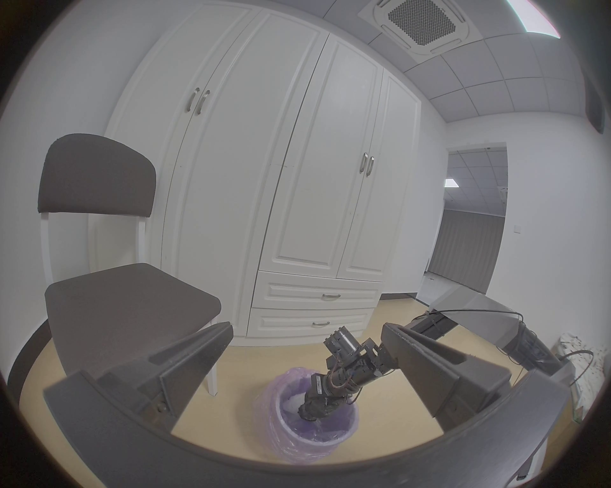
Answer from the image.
The spot at x=446, y=256 vs the spot at x=236, y=158: is the first one farther from the camera?
Answer: yes
At what distance from the camera does the spot at x=210, y=168 appear? In inches, please. Reply in plain English.
Answer: Roughly 20.6 inches.
What's the camera depth reading for the spot at x=263, y=213? In inches, please. Reply in plain English.
Answer: It's 25.0 inches away.
Please report the distance between the lens and the spot at x=441, y=321. In inches, please. Reply in plain English.
Answer: The camera is 8.6 inches from the spot at x=441, y=321.
Quick one: depth of the spot at x=378, y=172? In inches, please. Reply in plain English.
Answer: About 31.1 inches.
Give me the range from the camera to the spot at x=285, y=284. In inches, please. Reply in plain English.
Answer: It's 29.0 inches away.
